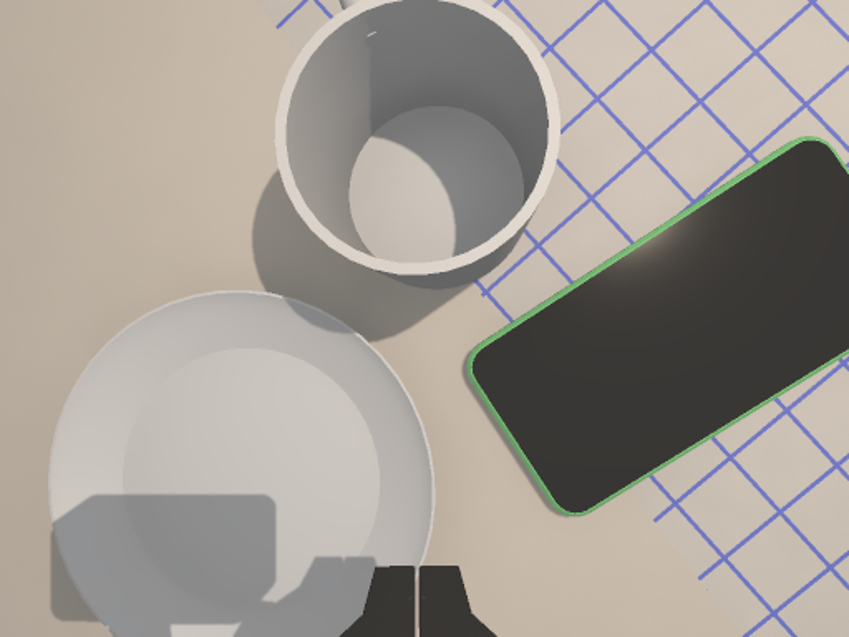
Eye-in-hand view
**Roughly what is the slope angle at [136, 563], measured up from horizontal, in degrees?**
26°

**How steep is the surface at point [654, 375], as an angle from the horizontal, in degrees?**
0°

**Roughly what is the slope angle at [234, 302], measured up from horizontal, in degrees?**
36°

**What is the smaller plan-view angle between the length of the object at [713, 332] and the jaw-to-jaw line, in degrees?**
33°

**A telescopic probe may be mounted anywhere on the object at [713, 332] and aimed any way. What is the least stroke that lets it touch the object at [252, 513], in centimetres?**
2.4 centimetres

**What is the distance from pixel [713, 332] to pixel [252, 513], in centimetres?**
19.1 centimetres

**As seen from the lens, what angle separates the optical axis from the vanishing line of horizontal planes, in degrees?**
85°

